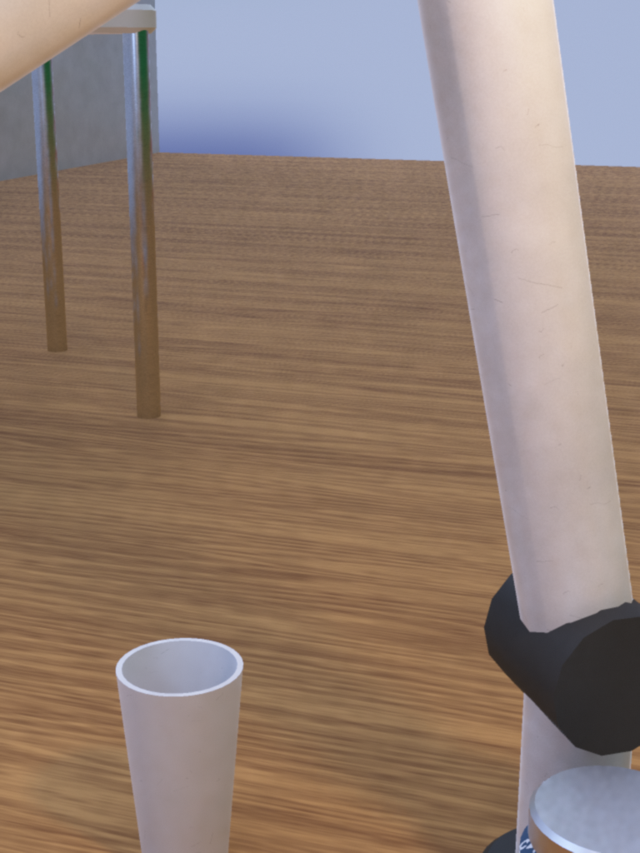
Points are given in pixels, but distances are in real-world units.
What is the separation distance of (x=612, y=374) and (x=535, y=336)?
1239 millimetres

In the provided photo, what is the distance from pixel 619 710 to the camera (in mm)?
570

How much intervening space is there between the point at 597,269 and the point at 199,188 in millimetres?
1694

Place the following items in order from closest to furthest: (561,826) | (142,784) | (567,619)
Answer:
(561,826), (567,619), (142,784)

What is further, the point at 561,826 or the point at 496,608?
the point at 496,608

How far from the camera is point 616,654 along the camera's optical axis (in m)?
0.561

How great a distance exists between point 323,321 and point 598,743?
1.513 meters

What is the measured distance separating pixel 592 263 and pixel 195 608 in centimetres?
177.2

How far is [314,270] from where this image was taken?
2506 millimetres

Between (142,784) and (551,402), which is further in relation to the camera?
(142,784)

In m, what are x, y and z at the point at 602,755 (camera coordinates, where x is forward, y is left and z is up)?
(0.574, -0.125, -0.145)

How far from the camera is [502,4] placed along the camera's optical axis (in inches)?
18.83

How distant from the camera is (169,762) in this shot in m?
0.651

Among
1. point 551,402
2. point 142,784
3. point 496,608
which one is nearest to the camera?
point 551,402

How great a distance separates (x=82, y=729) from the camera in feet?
2.720

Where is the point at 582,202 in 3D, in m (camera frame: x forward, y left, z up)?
(3.602, -0.727, 0.623)

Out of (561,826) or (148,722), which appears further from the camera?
(148,722)

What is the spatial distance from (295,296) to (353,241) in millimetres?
659

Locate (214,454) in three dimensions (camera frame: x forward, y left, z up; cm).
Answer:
(138.3, 11.2, -3.0)

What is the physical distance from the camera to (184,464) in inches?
53.16

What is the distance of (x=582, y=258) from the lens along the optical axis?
1.716 feet

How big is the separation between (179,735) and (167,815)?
1.94 inches

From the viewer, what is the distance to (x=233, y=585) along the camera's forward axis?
1.050 m
